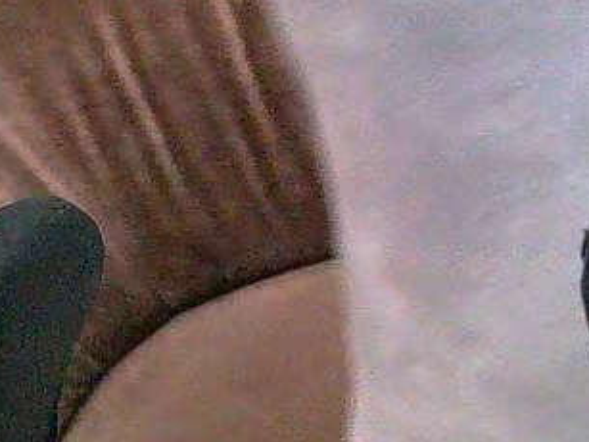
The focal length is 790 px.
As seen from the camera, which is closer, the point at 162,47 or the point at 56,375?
the point at 56,375

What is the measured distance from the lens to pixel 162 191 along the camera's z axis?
70.4 centimetres

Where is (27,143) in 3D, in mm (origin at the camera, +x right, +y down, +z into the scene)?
(-232, -67, 670)

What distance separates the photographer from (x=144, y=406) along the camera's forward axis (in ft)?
2.259

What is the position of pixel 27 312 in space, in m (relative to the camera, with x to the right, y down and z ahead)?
(-0.027, 0.009, 0.078)

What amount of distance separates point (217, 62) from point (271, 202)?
0.136 meters

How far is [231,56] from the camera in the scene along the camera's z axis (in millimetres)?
673

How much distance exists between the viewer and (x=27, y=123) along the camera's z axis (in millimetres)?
670

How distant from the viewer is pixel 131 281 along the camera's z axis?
2.409 feet

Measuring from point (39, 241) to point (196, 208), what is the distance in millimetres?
633

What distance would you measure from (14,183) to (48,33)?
0.133 metres

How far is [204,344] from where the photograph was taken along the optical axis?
0.723 meters

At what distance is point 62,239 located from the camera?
0.090 metres

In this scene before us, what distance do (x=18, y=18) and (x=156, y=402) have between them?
0.356m

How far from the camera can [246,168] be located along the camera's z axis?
702mm

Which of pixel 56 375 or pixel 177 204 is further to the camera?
pixel 177 204

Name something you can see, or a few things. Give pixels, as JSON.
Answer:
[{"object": "pillow", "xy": [568, 66]}]
